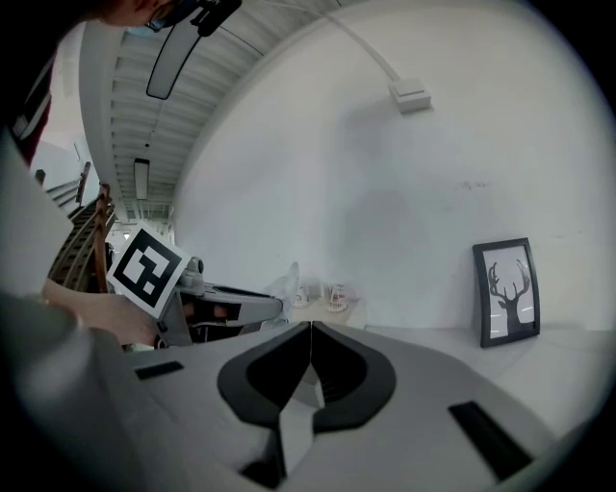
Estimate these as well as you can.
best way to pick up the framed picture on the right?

grip it gently by the frame edge

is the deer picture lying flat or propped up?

propped up against the wall

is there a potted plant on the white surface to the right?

no, no plant there

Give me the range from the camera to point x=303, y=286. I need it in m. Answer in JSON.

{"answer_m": 0.369}

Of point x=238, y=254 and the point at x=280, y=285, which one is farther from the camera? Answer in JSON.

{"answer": "point x=238, y=254"}

